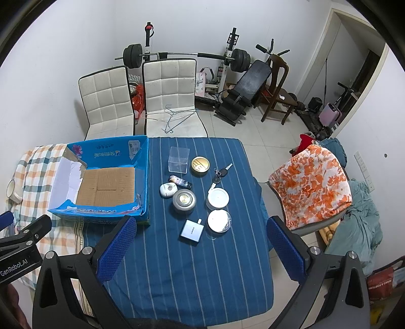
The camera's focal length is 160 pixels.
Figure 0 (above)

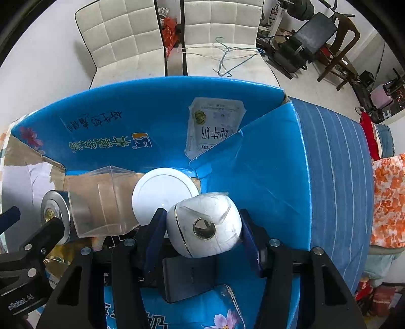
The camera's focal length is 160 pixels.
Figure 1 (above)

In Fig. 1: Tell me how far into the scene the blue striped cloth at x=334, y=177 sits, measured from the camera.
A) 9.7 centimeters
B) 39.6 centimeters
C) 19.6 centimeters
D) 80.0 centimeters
C) 19.6 centimeters
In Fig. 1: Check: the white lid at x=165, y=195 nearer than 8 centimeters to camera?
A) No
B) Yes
A) No
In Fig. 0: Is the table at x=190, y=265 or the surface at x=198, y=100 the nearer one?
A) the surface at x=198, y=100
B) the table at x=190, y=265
B) the table at x=190, y=265
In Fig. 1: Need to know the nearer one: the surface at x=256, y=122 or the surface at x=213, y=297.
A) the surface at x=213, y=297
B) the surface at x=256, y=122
B) the surface at x=256, y=122
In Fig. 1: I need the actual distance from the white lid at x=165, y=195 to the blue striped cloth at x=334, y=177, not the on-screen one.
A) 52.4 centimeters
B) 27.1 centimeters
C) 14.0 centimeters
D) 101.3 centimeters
B) 27.1 centimeters
